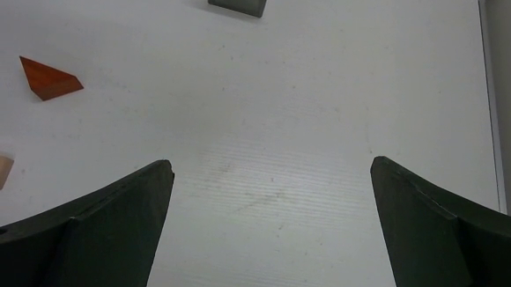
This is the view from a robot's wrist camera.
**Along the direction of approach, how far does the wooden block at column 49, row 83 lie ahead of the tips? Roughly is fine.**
171 mm

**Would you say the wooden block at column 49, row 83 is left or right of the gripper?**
left

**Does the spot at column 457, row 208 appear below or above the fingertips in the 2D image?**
below

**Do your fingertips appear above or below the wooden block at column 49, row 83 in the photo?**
below

